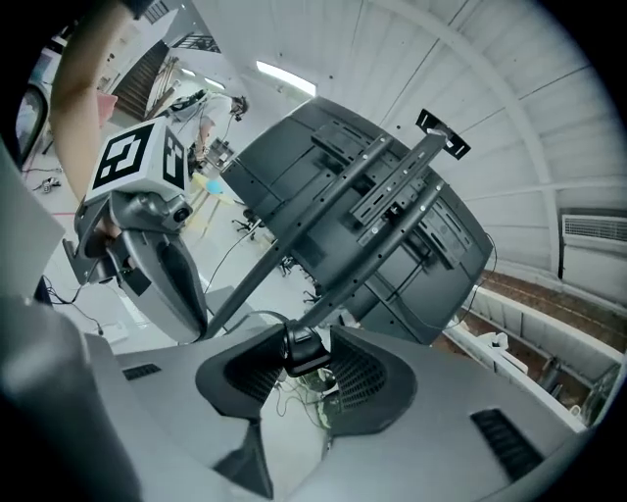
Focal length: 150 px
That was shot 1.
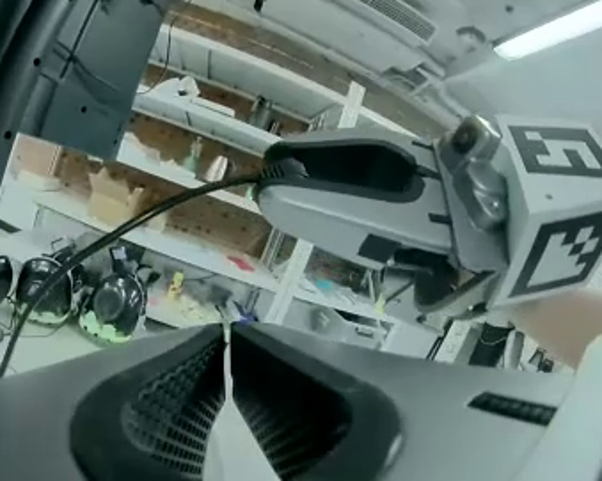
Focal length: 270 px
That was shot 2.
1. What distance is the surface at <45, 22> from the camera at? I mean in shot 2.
Around 5.8 in.
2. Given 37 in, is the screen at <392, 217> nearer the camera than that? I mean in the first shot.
yes
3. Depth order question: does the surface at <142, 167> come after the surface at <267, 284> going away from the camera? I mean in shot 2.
no
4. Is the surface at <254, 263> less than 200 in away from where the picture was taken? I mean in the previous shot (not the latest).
yes
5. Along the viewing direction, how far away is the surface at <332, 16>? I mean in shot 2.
66.7 in or so.
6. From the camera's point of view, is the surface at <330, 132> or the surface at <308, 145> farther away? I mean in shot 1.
It's the surface at <308, 145>.
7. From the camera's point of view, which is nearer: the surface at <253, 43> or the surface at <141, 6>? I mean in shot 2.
The surface at <141, 6> is the nearer one.
